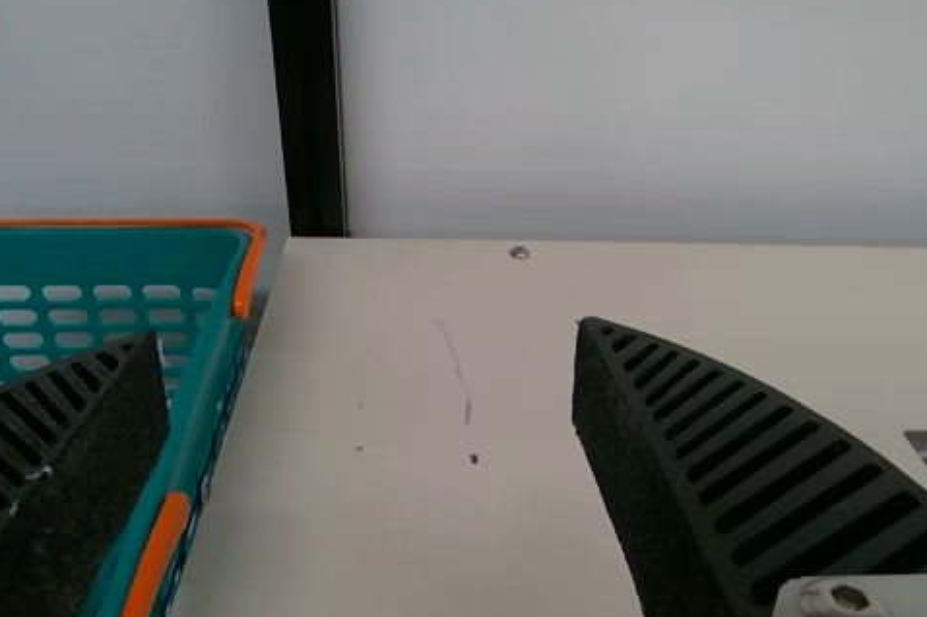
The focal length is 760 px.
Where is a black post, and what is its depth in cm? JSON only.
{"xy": [309, 76], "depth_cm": 50.4}
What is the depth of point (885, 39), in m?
0.521
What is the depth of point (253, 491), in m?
0.381
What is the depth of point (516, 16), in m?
0.512
